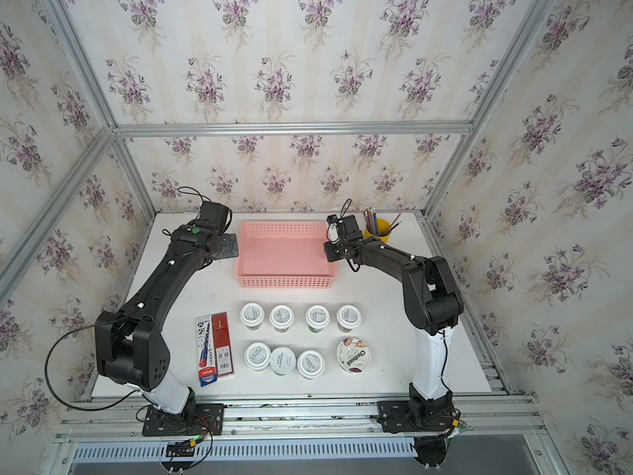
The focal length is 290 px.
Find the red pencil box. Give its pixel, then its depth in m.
(222, 345), 0.860 m
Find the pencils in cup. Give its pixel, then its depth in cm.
(367, 213), 99.4 cm
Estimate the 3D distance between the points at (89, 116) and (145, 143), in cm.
18.3
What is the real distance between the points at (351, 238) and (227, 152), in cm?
56.2
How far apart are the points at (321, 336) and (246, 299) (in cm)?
27.5
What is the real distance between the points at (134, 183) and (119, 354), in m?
0.82
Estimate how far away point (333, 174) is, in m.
1.15
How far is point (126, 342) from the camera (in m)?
0.48
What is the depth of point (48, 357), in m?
0.39
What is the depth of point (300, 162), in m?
1.11
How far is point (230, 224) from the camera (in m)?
0.72
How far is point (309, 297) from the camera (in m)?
0.98
